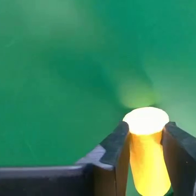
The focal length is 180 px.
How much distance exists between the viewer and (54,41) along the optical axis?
0.11 m

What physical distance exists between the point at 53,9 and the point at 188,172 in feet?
0.34

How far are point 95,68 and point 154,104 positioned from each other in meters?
0.05

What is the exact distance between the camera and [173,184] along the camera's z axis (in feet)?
0.26

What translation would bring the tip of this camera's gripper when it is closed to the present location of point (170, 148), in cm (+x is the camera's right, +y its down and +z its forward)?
(0.4, 0.6, -2.4)

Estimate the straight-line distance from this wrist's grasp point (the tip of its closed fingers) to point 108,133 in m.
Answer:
0.04

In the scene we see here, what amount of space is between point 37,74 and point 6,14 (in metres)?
0.03

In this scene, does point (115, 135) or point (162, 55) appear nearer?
point (115, 135)

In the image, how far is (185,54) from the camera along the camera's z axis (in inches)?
4.14

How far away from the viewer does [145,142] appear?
0.329ft

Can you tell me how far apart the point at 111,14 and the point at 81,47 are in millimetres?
26

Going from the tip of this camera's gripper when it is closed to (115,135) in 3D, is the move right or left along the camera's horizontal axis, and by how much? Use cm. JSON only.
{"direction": "left", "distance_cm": 2.2}

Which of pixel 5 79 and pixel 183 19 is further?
pixel 5 79

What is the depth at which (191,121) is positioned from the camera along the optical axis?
0.13m

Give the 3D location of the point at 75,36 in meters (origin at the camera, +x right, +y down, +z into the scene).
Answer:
(-0.012, -0.035, 0.106)

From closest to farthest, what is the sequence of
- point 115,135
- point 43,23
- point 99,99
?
point 115,135 → point 43,23 → point 99,99

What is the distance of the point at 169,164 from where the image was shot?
0.274 ft

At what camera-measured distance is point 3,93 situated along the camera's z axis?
126mm

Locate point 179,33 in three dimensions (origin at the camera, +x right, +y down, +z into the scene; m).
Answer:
(0.049, -0.039, 0.100)

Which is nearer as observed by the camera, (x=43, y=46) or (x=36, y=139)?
(x=43, y=46)

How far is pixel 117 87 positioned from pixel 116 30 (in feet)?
0.12

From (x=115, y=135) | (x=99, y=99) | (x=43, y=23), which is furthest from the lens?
(x=99, y=99)

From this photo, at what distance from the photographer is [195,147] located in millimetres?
64

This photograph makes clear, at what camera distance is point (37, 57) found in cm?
11.3

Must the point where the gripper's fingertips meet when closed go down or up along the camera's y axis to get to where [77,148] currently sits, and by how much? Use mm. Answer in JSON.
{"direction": "down", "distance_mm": 21}

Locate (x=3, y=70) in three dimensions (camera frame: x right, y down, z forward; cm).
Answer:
(-5.6, -1.7, 11.9)

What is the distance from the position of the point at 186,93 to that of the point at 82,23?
0.08m
